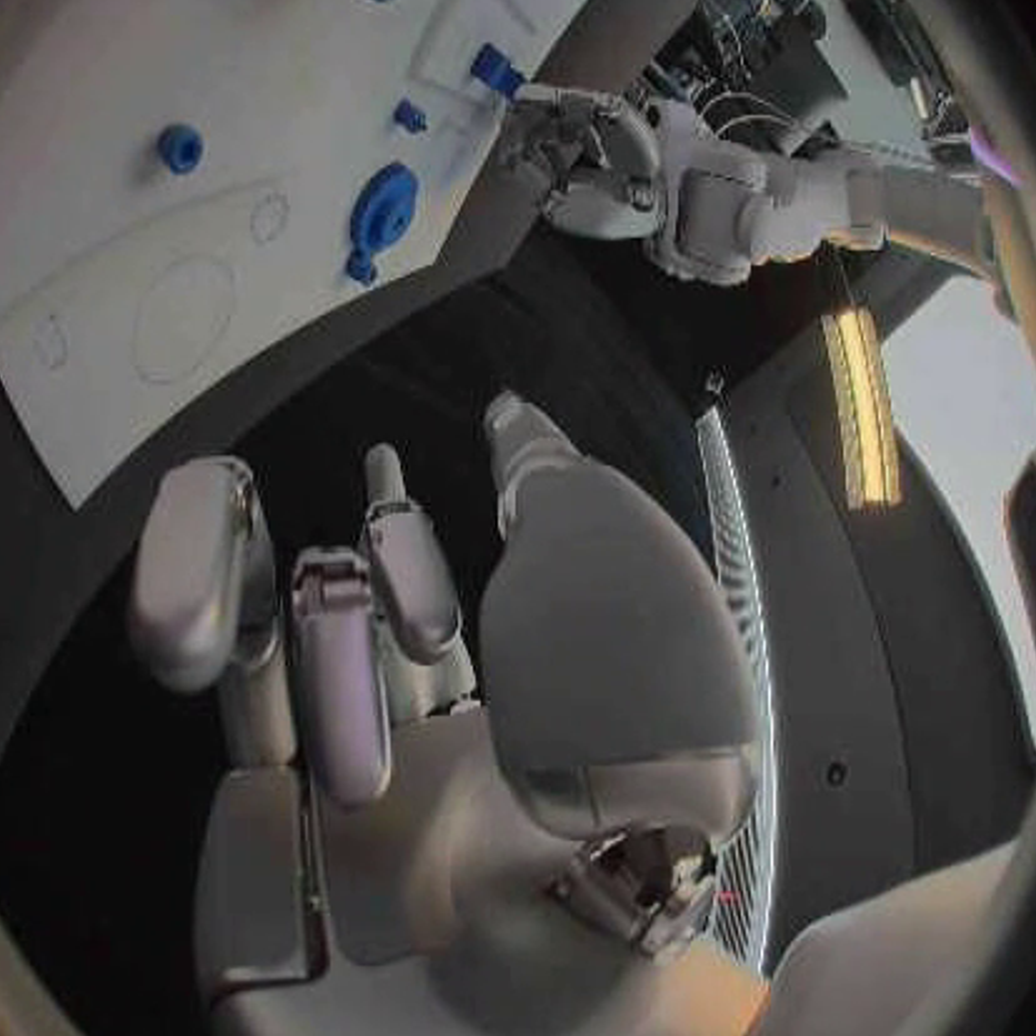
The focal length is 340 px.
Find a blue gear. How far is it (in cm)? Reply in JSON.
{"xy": [384, 208], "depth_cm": 19.4}
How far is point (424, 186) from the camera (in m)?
0.235
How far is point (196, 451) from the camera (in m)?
0.204
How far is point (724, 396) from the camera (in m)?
2.341
